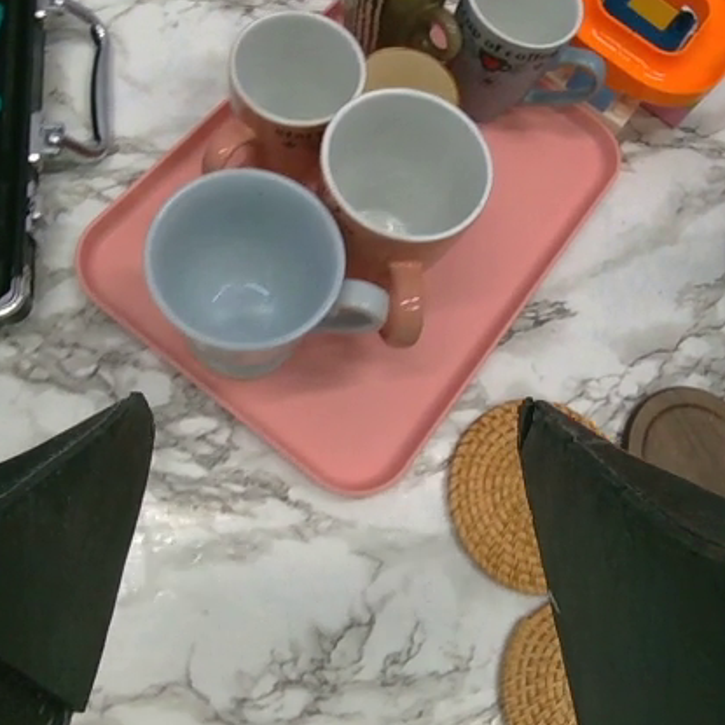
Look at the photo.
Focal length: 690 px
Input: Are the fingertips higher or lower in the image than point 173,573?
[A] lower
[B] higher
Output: [B]
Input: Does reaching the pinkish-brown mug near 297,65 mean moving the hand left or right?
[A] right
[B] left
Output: [B]
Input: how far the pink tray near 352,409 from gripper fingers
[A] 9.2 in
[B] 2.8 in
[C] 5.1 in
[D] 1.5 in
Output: [A]
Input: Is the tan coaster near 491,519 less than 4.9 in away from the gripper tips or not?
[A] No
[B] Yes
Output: [A]
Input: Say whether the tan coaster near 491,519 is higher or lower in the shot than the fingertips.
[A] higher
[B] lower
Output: [B]
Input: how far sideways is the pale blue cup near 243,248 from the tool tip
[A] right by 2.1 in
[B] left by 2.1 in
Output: [B]
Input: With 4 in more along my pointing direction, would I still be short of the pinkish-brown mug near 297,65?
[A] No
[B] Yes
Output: [B]
